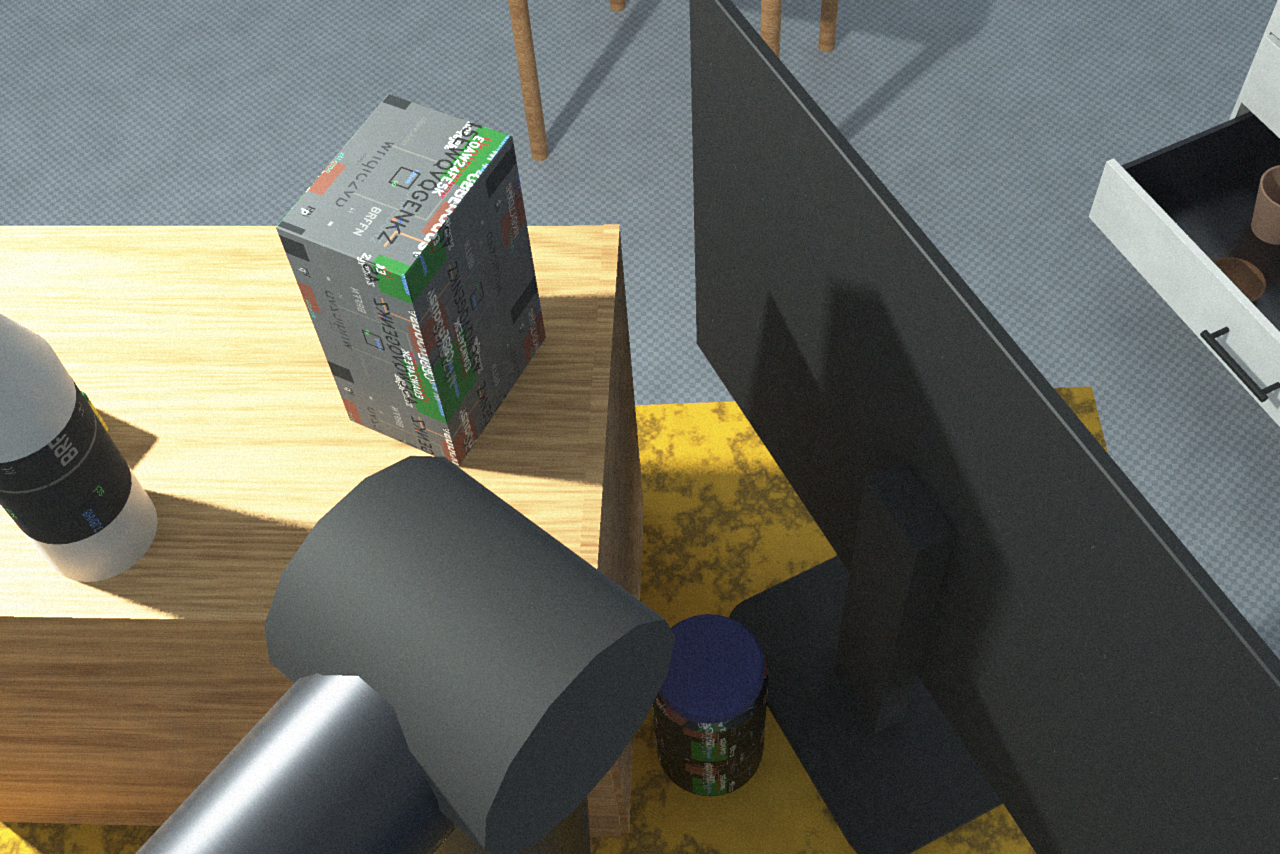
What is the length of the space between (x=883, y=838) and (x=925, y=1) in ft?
6.09

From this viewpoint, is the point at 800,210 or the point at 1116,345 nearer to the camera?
the point at 800,210

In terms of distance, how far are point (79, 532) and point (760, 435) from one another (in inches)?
20.40

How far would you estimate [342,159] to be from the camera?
672 mm

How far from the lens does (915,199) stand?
7.291 feet

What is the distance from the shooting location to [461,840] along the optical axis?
0.55 meters

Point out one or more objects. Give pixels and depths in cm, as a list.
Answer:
- jar (712, 706): 88.4 cm
- box (419, 275): 64.2 cm

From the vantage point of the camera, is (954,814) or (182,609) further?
(954,814)

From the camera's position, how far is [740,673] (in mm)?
895

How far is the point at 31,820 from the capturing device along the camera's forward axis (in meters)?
1.01

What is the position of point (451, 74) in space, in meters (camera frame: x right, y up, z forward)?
(-0.324, 0.606, 2.431)

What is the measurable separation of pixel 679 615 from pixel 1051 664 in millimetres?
382

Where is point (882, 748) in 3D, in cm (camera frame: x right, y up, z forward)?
(17.2, -22.8, 100.4)

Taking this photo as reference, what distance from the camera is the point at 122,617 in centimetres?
72.2

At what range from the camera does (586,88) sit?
7.862ft

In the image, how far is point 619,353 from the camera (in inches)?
33.92

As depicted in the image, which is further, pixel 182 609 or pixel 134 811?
pixel 134 811

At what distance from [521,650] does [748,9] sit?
86.92 inches
